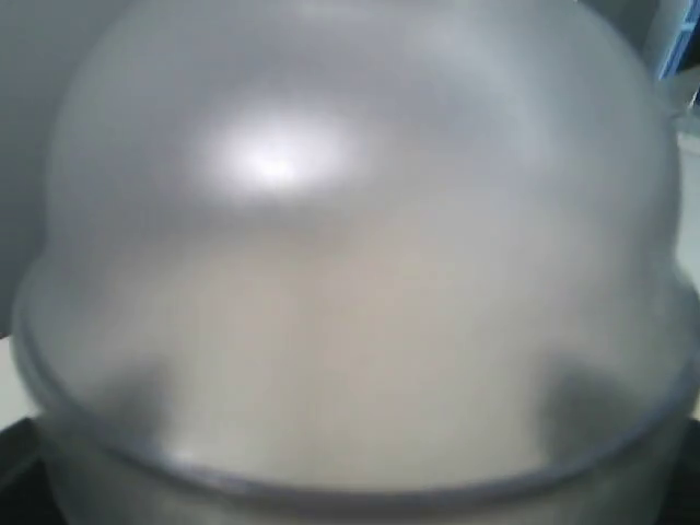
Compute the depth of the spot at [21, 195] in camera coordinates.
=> 80.7 cm
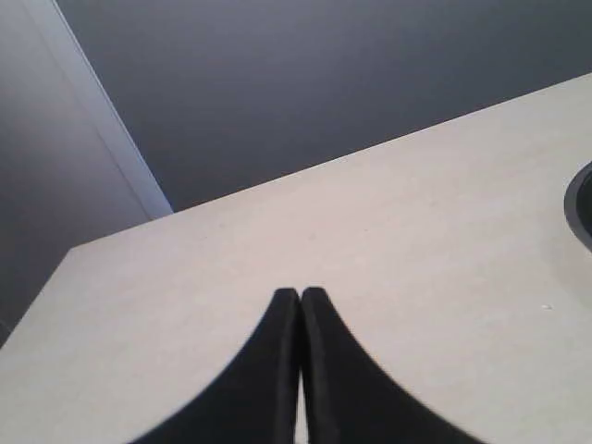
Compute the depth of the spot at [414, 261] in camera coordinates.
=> 43.4 cm
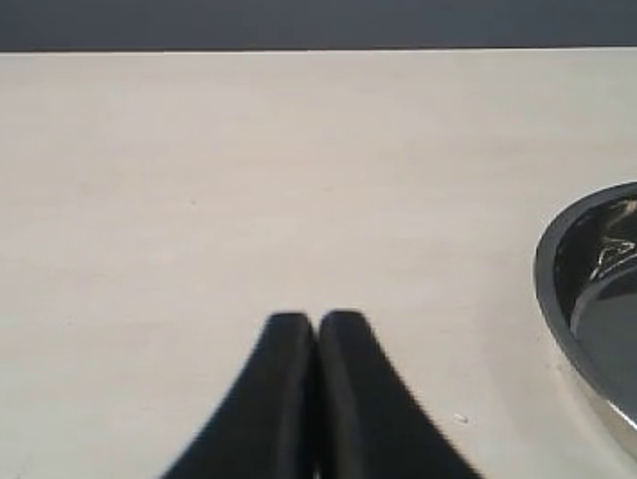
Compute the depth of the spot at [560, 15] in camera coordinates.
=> 108.2 cm
